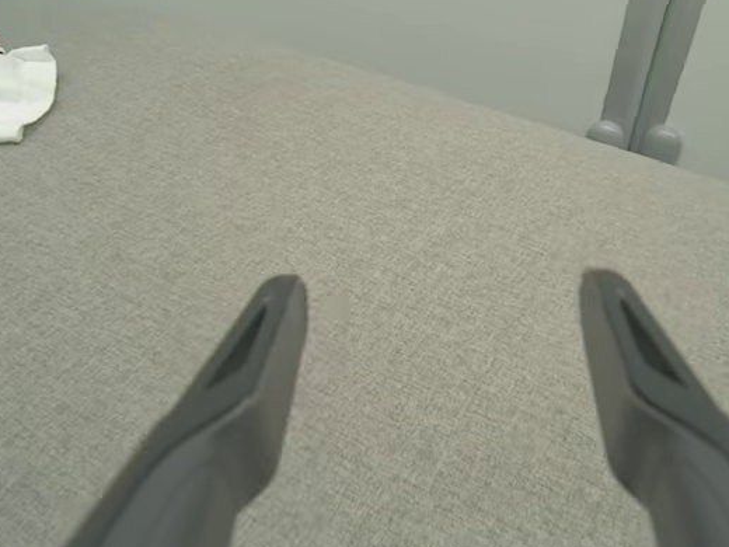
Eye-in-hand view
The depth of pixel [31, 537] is 0.224 metres.
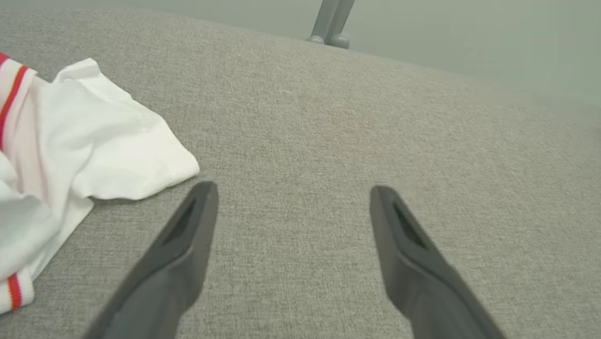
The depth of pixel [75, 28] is 0.276 metres.
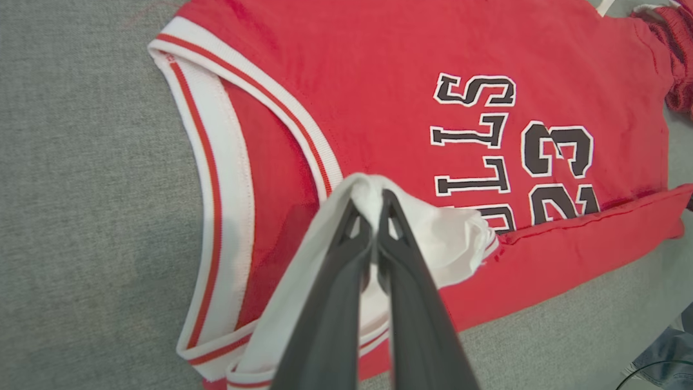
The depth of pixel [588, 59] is 0.253 metres.
